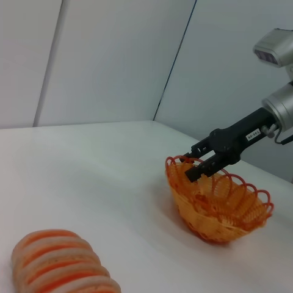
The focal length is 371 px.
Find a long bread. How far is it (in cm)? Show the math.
Location: (61, 265)
Endpoints: (11, 261), (100, 261)
Apparent span = 100 - 11 = 89 px
Physical span ≈ 6.2 cm
Distance from the camera = focal length · physical span / apparent span = 371 · 6.2 / 89 = 25.8 cm
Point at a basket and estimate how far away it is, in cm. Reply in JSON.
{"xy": [220, 204], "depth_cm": 48.9}
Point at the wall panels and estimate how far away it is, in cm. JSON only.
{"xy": [116, 54], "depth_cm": 70.4}
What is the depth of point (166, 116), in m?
0.941
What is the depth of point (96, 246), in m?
0.345
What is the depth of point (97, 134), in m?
0.676
